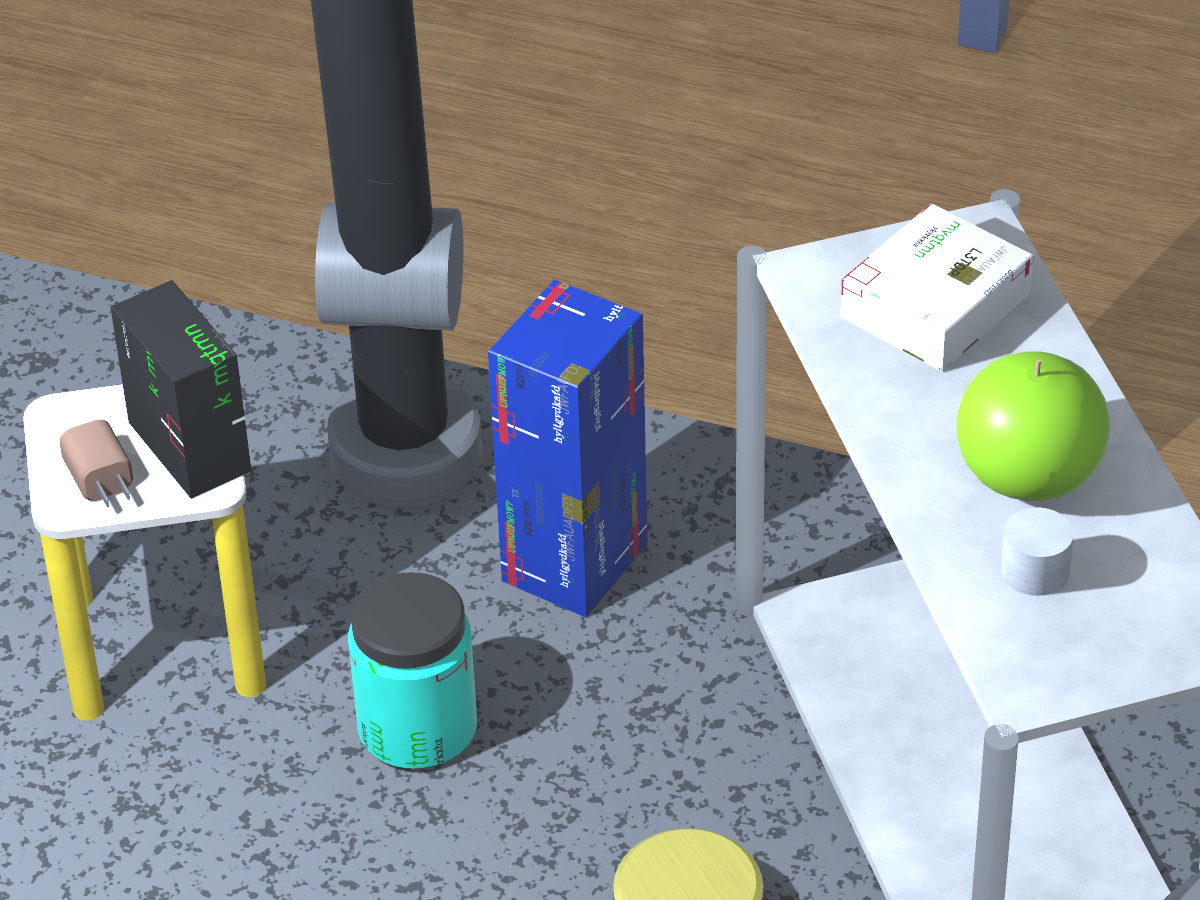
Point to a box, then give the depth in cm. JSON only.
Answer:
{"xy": [936, 286], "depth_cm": 198.6}

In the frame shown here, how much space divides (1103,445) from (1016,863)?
323mm

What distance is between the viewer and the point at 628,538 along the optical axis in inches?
89.14

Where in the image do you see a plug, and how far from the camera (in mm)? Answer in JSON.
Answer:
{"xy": [96, 460], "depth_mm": 2084}

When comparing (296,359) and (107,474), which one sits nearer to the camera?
(107,474)

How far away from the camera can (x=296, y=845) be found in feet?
6.980

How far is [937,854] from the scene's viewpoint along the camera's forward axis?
6.894ft

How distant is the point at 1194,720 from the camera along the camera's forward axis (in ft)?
7.154

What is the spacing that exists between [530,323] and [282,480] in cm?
26.9

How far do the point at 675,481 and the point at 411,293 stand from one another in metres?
0.237

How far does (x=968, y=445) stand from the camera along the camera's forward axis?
188.2 cm

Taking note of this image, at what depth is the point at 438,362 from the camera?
2.282 m

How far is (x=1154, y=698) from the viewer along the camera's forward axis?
1.810 metres

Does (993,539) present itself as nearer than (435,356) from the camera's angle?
Yes

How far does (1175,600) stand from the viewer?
6.089 ft

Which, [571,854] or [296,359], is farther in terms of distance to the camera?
[296,359]

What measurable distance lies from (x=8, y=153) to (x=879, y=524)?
156.4 cm

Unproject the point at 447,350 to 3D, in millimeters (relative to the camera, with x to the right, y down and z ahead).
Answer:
(-143, -93, 3402)

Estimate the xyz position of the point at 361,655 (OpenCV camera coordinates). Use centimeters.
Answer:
(-13.9, 12.0, 211.6)
